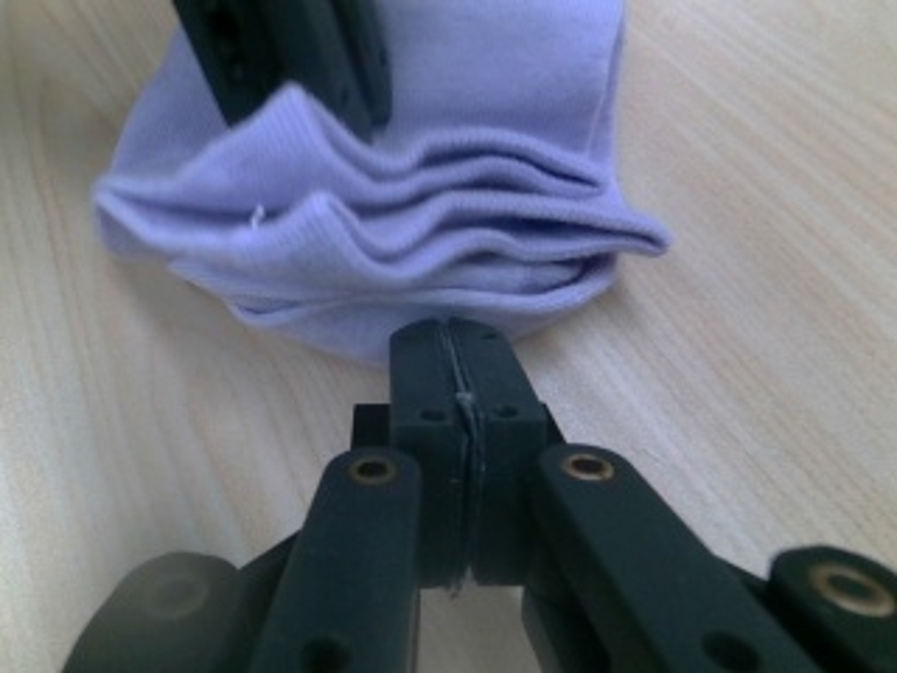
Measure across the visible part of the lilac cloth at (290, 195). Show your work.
True span: about 8.7 cm
Edges: (102, 227), (613, 142)
Span in the image = sqrt((613 - 102)^2 + (227 - 142)^2) = 518 px
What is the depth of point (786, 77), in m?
0.14
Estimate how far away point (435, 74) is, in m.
0.11
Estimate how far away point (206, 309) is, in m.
0.12
